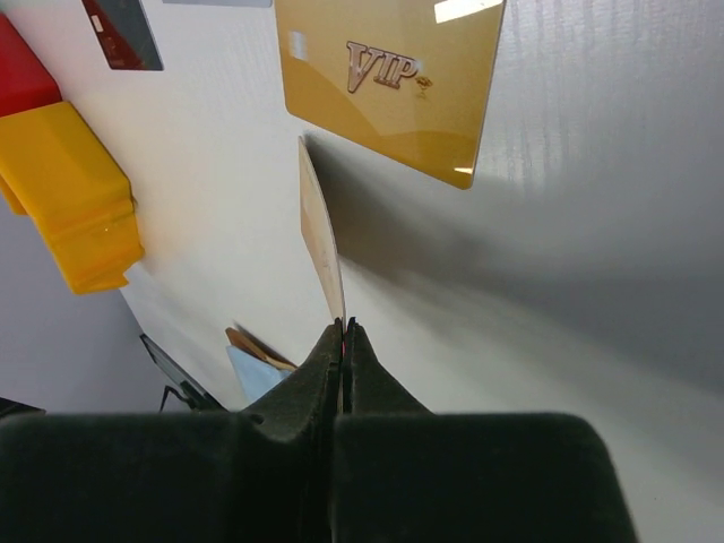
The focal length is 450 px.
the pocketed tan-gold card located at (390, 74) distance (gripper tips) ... 8.2 cm
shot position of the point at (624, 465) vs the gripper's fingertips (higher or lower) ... lower
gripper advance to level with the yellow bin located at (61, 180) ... 21.0 cm
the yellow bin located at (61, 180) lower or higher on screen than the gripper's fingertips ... higher
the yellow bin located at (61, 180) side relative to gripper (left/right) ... left
